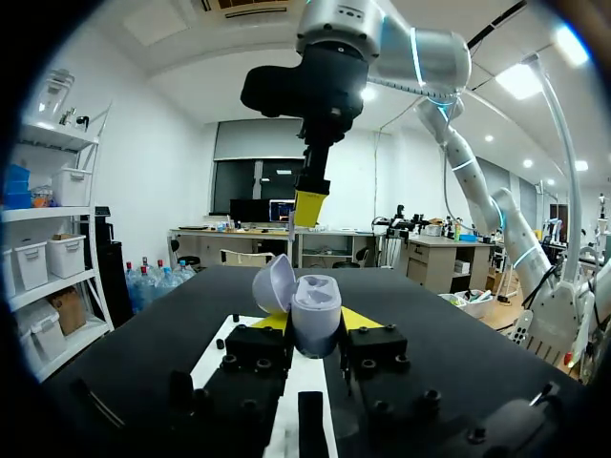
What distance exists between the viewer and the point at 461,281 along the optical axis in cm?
172.9

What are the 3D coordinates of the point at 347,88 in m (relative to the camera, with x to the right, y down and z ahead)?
(0.028, -0.127, 0.141)

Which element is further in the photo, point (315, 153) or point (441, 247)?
point (441, 247)

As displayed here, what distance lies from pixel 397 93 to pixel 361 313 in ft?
8.32

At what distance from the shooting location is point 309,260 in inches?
104.29

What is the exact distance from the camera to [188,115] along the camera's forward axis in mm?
2158

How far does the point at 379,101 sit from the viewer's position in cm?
210.0

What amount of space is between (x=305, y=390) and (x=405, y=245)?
213.4 centimetres

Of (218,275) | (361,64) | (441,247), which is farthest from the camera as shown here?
(441,247)

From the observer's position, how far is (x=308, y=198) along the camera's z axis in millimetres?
175

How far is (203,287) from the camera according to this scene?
0.45m

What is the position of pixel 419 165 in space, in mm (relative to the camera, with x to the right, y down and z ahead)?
(1616, -1043, 2681)

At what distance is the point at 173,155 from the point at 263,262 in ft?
6.66

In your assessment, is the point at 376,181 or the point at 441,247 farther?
the point at 376,181

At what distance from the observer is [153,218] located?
5.802 feet

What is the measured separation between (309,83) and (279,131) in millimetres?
3084

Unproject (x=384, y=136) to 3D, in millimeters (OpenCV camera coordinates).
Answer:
(1103, -1531, 2806)

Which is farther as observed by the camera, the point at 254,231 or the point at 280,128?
the point at 280,128

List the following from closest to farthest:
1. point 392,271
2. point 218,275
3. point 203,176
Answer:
point 218,275 < point 392,271 < point 203,176

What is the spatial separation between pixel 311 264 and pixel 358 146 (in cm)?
187.8

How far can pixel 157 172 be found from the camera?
1759 millimetres

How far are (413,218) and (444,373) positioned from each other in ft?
6.59

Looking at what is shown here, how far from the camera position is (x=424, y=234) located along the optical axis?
238.4cm
